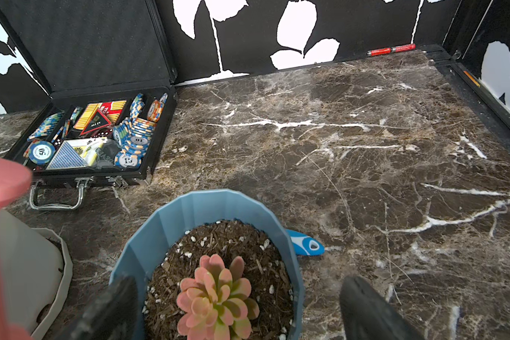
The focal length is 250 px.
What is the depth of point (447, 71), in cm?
44.3
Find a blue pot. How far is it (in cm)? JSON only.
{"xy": [197, 208], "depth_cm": 22.5}
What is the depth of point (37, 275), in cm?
28.3
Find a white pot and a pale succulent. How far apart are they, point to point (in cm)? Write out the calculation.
White pot: at (36, 269), depth: about 28.4 cm
Pale succulent: at (217, 305), depth: about 18.0 cm
Gap across the image: about 21.5 cm
Depth gap = 28.4 - 18.0 = 10.4 cm
Straight-line distance = sqrt(gap across the image^2 + depth gap^2) = sqrt(21.5^2 + 10.4^2) = 23.9 cm
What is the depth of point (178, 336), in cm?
18.2
